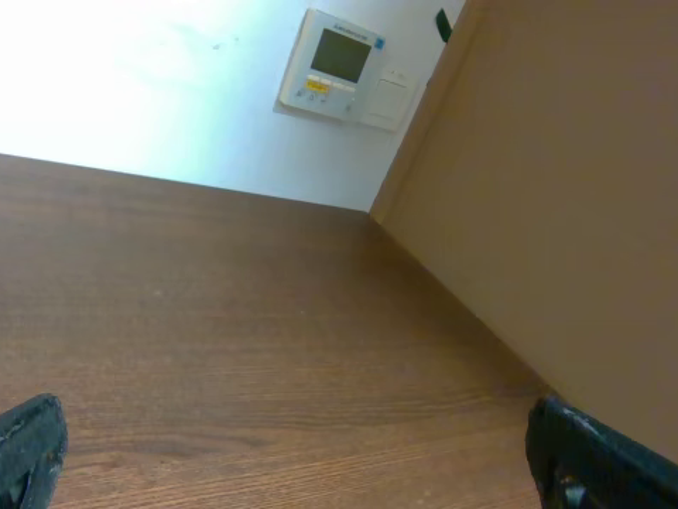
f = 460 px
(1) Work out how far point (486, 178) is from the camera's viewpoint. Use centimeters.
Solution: About 65.0 cm from the camera.
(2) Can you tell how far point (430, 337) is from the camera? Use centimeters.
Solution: Depth: 53.2 cm.
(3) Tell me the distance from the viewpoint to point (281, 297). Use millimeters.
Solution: Roughly 475 mm from the viewpoint.
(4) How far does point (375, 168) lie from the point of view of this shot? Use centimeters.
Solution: The depth is 78.5 cm.
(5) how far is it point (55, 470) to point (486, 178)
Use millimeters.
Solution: ~636 mm
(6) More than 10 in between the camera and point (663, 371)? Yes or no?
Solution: yes
